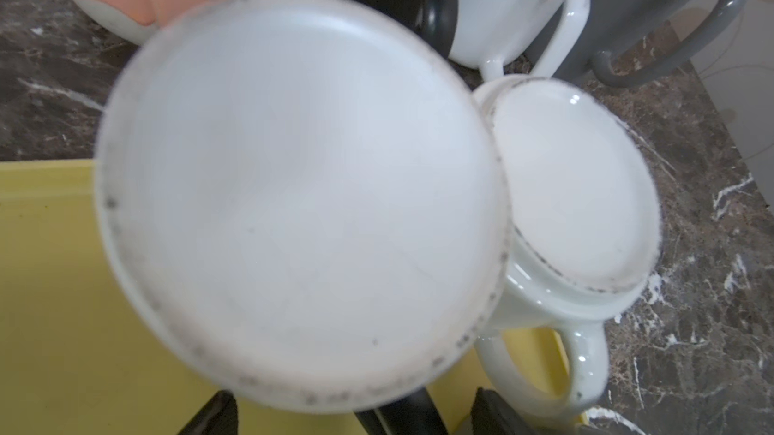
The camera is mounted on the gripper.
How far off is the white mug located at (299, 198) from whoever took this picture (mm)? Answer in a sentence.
Along the camera's viewing axis, the white mug located at (299, 198) is 48mm out.

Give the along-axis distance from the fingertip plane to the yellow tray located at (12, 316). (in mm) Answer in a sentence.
In the pointing direction, the distance still to close between the jaws and the yellow tray located at (12, 316) is 28mm.

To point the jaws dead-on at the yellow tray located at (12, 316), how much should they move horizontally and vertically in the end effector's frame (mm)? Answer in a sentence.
Lining up the fingers on the yellow tray located at (12, 316) means moving them 123mm left and 13mm up.

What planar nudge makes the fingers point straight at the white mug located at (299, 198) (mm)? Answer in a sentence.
To face the white mug located at (299, 198) head-on, the hand should translate 8mm left and 71mm up.

